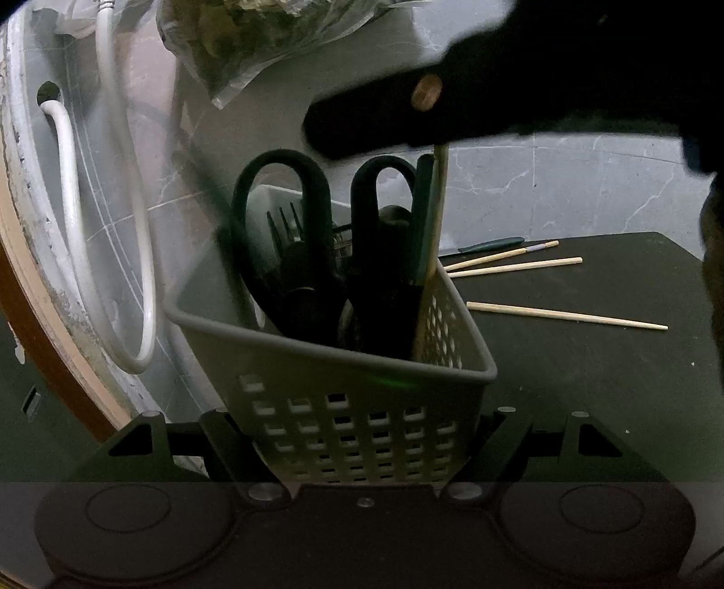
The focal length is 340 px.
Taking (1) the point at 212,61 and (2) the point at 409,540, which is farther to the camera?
(1) the point at 212,61

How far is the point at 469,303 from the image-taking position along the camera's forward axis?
339 mm

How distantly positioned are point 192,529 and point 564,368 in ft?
0.96

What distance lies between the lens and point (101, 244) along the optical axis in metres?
0.37

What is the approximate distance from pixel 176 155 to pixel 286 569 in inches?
17.44

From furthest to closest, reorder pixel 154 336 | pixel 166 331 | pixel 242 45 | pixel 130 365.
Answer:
pixel 166 331
pixel 154 336
pixel 130 365
pixel 242 45

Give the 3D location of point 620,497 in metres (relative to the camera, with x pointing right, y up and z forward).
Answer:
(0.050, -0.037, 0.045)

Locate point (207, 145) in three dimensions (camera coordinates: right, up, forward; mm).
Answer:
(-192, 200, 343)

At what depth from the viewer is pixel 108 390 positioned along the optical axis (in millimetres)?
373

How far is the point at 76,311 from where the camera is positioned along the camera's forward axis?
324mm

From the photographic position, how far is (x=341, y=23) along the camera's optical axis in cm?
21.2

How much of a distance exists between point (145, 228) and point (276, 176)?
0.18m

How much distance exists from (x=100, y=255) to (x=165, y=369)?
0.753 feet

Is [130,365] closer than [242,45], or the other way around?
[242,45]

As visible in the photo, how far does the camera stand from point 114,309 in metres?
0.39

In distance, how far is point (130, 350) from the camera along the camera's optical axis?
16.49 inches

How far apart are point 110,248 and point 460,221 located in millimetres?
505

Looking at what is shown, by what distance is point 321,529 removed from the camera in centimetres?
4.8

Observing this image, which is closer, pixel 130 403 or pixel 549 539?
pixel 549 539

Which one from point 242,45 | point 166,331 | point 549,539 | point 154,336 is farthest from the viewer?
point 166,331

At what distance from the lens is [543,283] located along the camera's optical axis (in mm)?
360

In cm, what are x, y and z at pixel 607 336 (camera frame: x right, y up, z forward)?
(23.9, -2.6, 27.4)

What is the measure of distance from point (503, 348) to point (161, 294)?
0.47 metres
